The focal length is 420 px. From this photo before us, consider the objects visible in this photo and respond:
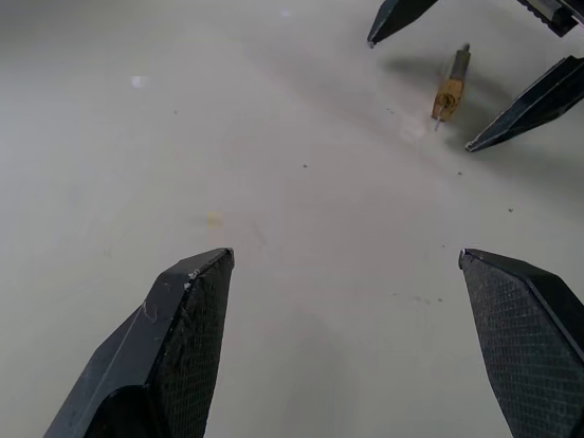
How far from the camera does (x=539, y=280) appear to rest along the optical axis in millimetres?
73

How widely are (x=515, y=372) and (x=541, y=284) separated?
1.7 cm

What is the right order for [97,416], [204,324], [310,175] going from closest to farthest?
[97,416]
[204,324]
[310,175]

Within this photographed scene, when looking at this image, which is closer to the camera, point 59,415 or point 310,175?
point 59,415

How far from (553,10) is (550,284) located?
0.166 m

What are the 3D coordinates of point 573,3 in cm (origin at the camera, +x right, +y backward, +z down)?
(12.1, -17.4, -9.3)

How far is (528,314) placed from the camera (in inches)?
2.80

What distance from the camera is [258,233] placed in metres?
0.159

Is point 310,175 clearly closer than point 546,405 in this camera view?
No

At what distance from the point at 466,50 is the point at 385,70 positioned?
0.043 metres

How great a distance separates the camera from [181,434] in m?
0.067

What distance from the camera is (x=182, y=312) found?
6.8cm

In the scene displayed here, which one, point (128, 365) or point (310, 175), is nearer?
point (128, 365)

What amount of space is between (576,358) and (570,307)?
0.011 meters

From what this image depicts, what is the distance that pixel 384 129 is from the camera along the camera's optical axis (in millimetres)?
205

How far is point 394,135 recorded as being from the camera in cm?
20.4

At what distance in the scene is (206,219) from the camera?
160mm

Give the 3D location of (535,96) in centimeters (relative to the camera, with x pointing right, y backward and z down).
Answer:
(10.5, -17.5, -5.3)

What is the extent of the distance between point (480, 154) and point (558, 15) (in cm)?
6.8

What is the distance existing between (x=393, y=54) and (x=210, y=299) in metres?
0.199

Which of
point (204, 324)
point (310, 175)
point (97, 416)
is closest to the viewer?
point (97, 416)

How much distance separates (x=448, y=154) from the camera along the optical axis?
20.1cm

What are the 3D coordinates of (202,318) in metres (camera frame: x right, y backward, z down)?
(-0.017, -0.078, 0.019)
